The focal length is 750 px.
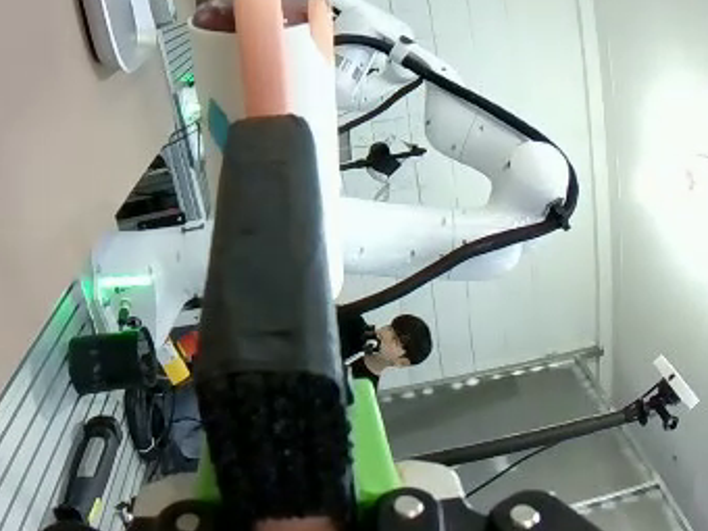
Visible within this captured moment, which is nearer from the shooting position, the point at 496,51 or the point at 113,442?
the point at 113,442

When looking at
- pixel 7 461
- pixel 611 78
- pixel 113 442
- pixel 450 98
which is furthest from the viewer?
pixel 611 78

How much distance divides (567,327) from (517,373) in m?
0.453

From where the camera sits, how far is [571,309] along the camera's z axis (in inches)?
182.73

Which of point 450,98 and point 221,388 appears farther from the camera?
point 450,98

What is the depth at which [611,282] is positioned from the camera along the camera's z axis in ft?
14.531

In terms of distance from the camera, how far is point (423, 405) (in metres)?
4.748

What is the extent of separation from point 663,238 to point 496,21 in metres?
1.521

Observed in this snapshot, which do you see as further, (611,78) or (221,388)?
(611,78)

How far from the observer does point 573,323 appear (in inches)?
184.40

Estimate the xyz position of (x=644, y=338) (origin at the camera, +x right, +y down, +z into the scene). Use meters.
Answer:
(1.649, 0.417, 4.043)

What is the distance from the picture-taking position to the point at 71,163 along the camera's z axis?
649mm

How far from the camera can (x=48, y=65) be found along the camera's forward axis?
618mm

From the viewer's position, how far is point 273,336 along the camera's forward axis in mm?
99

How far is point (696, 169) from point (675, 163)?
0.202 m

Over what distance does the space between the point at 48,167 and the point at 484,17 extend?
12.674ft

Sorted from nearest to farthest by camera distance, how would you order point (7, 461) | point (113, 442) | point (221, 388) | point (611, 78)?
point (221, 388), point (7, 461), point (113, 442), point (611, 78)

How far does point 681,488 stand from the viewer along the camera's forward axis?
3.649 m

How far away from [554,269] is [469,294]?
1.812 feet

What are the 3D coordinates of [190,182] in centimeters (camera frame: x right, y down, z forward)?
(-50.5, -25.8, 227.7)

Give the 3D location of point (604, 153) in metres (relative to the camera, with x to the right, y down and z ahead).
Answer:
(1.468, -0.639, 4.184)

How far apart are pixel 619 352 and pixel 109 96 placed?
13.733ft

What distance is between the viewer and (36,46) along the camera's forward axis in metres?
0.589
